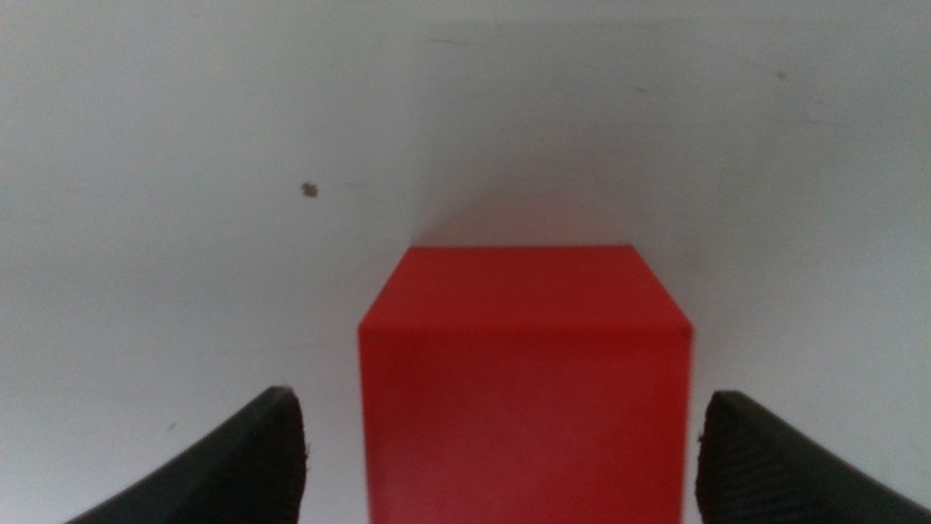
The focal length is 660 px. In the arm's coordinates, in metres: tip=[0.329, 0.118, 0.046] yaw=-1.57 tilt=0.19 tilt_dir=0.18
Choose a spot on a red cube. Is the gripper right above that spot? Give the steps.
Red cube: at (524, 384)
Spot straight below the gripper: (496, 442)
Gap right in the image ~ 0.004 m
Gap up in the image ~ 0.017 m
Image right, in the arm's axes = (cos(yaw), sin(yaw)) = (cos(-1.57), sin(-1.57)) = (0.001, -1.000)
Image up, in the arm's axes = (-sin(yaw), cos(yaw)) = (1.000, 0.001)
Move = gap right * image right + gap up * image up = 0.004 * (0.001, -1.000) + 0.017 * (1.000, 0.001) = (0.017, -0.004) m
Goal = tip + move = (0.329, 0.118) + (0.017, -0.004) = (0.346, 0.114) m
Distance to move = sqrt(0.017**2 + (-0.004)**2) = 0.017 m
Lined up (within 0.02 m)? 0.017 < 0.02, so yes
